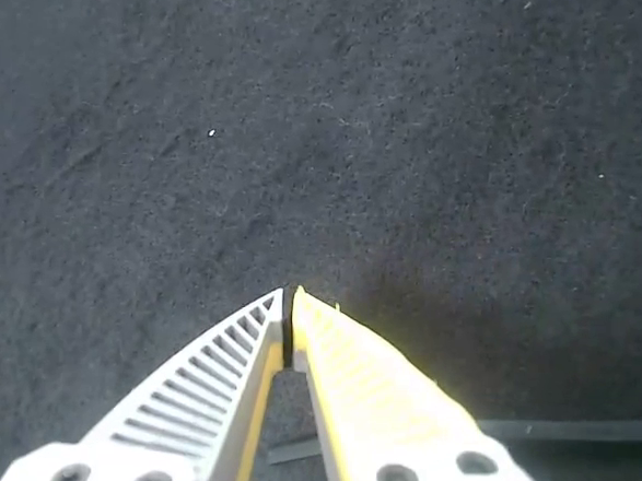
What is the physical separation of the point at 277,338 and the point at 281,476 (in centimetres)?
5.4

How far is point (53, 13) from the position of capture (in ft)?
0.62

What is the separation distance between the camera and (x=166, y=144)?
16.9cm

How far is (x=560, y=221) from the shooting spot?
0.14 m

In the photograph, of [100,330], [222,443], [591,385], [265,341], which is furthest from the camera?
[100,330]

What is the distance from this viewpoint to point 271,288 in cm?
15.4

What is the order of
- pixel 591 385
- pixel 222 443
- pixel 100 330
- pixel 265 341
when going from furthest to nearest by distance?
pixel 100 330, pixel 591 385, pixel 265 341, pixel 222 443

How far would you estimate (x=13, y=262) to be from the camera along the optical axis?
0.17 metres

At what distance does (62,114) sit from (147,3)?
0.05m

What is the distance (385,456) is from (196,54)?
14.6cm

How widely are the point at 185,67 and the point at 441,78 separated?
3.43 inches

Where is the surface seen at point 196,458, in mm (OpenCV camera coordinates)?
(-19, 33, 76)

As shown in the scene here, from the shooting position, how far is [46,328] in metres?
0.17

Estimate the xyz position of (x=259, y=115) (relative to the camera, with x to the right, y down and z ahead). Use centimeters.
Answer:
(-2.0, -4.1, 16.3)

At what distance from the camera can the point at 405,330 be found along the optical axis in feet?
0.47

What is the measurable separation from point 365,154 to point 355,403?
0.08m

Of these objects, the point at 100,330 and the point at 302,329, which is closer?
the point at 302,329

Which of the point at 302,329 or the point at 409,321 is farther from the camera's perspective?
the point at 409,321

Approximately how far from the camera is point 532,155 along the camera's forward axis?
143mm

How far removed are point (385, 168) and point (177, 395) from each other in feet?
0.30

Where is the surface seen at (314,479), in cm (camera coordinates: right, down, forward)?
(-0.2, 6.7, 14.2)

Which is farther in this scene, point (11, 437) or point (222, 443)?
point (11, 437)

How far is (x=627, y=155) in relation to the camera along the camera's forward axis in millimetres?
138
